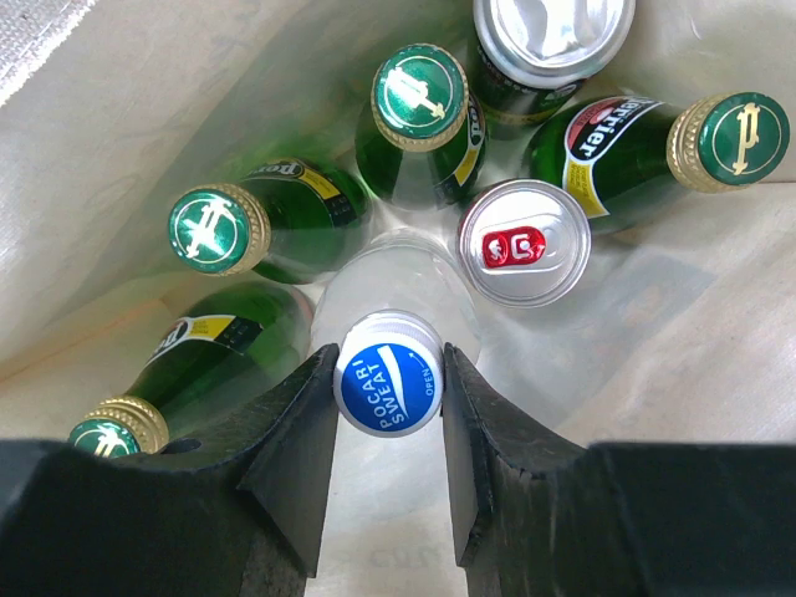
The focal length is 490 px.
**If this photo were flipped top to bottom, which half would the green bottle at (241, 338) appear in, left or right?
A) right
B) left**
B)

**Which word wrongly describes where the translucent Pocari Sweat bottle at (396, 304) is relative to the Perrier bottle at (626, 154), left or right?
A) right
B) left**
A)

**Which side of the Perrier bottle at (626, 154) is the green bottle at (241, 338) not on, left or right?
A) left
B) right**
B)

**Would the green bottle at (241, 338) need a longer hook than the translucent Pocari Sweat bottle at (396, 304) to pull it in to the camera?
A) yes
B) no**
A)

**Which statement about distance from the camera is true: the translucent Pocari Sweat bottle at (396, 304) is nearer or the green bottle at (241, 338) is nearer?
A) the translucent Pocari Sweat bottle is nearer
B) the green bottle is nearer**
A)

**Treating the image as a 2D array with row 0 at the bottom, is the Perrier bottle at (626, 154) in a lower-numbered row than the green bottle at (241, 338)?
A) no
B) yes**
A)

